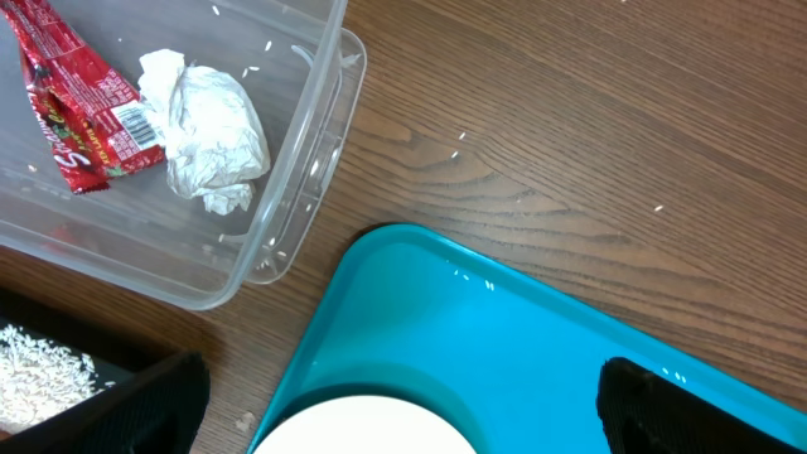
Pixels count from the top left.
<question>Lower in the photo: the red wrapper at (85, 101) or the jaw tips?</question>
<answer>the jaw tips</answer>
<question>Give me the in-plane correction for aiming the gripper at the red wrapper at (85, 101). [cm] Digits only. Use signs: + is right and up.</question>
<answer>-18.9, 3.4</answer>
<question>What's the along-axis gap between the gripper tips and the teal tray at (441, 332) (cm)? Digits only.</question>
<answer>17.0</answer>
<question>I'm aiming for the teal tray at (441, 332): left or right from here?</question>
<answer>right</answer>
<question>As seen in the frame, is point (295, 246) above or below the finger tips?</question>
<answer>above</answer>
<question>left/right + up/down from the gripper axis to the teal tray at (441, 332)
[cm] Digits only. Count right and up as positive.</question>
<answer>2.8, -13.2</answer>
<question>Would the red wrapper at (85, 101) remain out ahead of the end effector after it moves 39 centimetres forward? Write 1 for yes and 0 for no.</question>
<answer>0</answer>
